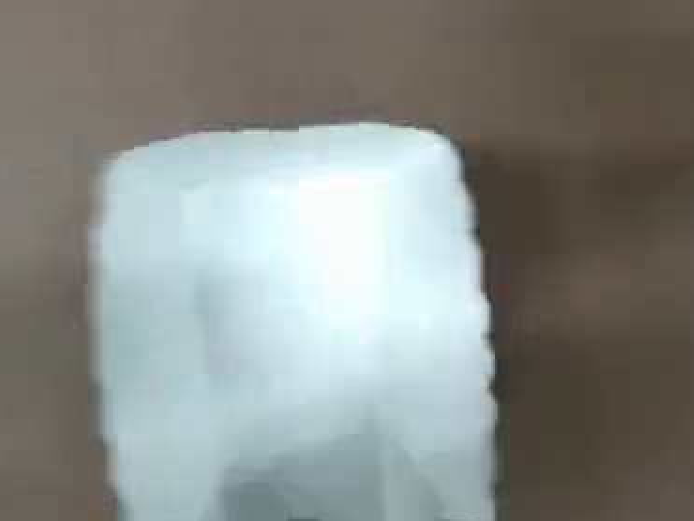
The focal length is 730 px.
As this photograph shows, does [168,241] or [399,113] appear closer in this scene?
[168,241]

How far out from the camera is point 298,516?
0.556ft

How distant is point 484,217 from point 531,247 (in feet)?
0.051

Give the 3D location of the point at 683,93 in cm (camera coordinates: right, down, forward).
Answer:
(9.1, -4.5, 19.3)

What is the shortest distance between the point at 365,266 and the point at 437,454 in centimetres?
5.0

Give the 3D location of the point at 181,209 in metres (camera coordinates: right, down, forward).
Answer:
(-0.036, -0.011, 0.166)

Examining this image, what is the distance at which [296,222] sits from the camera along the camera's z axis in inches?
6.47

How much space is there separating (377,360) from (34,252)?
0.302 ft

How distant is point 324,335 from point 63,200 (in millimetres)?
77

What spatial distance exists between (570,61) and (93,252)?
133 mm

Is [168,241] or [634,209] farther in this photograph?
[634,209]

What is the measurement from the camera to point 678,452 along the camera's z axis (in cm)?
20.5

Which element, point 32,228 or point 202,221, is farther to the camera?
point 32,228

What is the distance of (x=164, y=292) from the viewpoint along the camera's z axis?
0.560ft

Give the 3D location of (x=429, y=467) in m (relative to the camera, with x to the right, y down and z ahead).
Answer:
(0.020, 0.051, 0.176)

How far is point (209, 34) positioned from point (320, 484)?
11.3 cm

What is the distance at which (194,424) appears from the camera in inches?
6.80

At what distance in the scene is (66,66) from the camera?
0.620 ft

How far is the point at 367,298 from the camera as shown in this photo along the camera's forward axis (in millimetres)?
169

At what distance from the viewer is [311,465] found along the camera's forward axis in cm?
17.1

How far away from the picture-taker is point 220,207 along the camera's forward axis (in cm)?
16.4
